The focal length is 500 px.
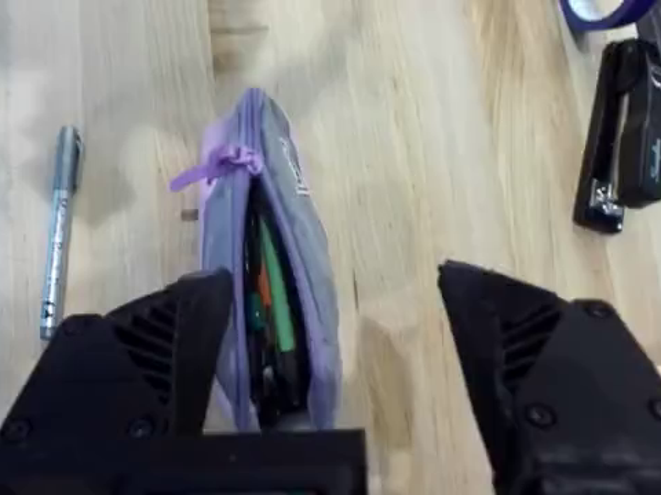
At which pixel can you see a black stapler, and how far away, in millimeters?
(624, 131), 413 millimeters

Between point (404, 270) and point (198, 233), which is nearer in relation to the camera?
point (198, 233)

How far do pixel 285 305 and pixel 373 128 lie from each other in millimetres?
173

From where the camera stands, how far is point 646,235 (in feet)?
1.464

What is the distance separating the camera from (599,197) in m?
0.423

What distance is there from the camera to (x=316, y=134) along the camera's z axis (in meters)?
0.391

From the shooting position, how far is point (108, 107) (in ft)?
1.175

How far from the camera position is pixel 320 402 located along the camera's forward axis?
0.270m

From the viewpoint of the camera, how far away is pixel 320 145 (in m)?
0.390

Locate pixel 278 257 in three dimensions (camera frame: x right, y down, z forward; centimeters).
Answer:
(-3.0, 0.6, 29.7)

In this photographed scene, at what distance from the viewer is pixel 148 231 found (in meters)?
0.350

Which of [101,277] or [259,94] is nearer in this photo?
[259,94]

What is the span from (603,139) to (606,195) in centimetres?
5.3

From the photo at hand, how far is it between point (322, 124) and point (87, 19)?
18.7cm

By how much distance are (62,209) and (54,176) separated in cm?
2.4

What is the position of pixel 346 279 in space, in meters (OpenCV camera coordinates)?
(0.012, 0.024, 0.376)

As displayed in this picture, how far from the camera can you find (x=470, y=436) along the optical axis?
37.8 centimetres

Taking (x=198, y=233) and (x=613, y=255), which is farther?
(x=613, y=255)
